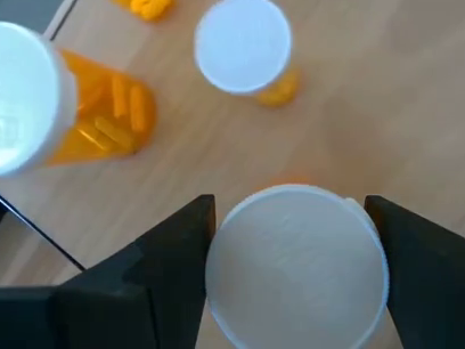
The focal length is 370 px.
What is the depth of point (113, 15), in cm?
17.5
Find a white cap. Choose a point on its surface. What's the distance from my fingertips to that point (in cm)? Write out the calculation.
Where the fingertips would meet: pixel (291, 211), depth: about 11.0 cm
White cap: pixel (298, 269), depth: about 8.6 cm
Forward = object depth - fingertip depth = 8.6 - 11.0 = -2.4 cm
Right of the fingertips: about -0.1 cm
Down from the fingertips: about 1.0 cm
Straight-line distance = sqrt(forward^2 + right^2 + down^2) = sqrt((-2.4)^2 + (-0.1)^2 + 1.0^2) = 2.6 cm
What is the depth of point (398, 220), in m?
0.086
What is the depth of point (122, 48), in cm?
17.5
